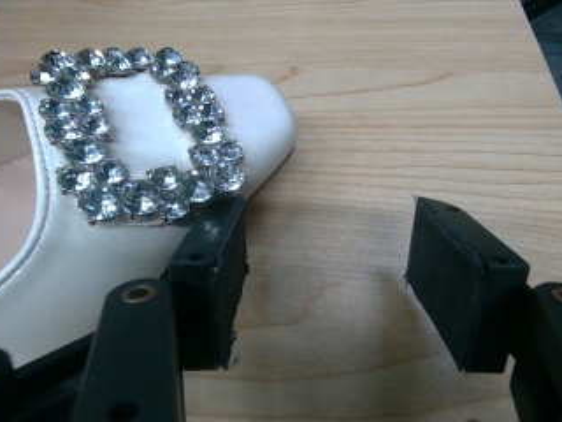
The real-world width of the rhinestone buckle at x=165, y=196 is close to 43 mm.
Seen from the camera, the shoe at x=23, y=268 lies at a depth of 84 mm.
